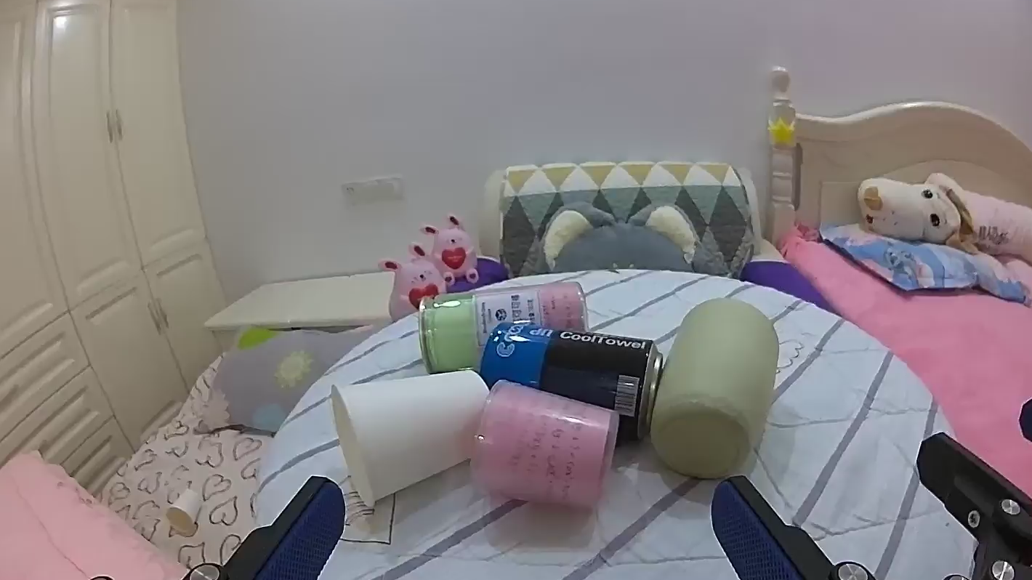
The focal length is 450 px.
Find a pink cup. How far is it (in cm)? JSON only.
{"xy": [543, 444], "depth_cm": 21.6}
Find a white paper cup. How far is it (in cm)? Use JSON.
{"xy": [408, 429], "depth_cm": 22.8}
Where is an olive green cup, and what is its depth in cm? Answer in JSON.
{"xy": [714, 397], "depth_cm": 21.8}
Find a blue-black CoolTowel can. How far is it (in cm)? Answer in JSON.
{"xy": [572, 371], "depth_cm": 26.6}
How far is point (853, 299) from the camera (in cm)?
76.4
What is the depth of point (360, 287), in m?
1.41
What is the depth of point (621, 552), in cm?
20.3
